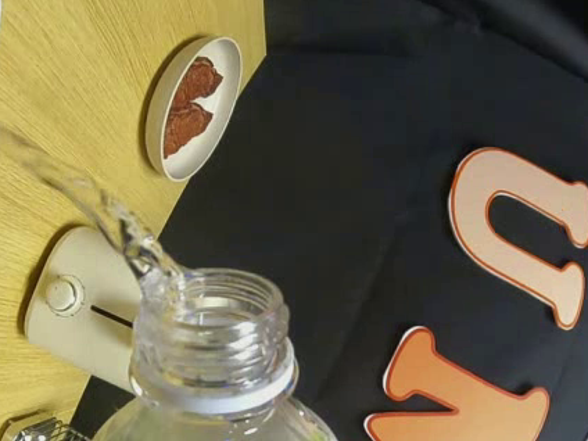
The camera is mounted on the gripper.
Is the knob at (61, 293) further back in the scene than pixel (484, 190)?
no
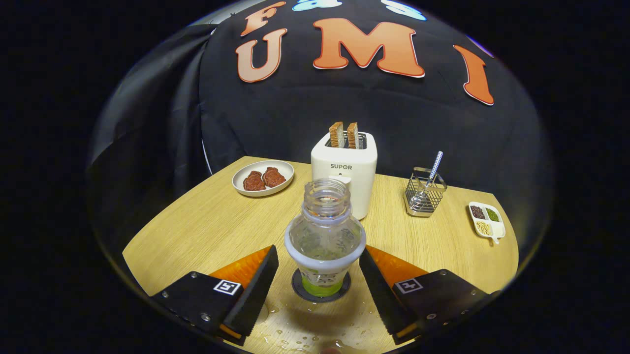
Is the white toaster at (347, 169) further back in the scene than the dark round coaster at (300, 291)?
yes
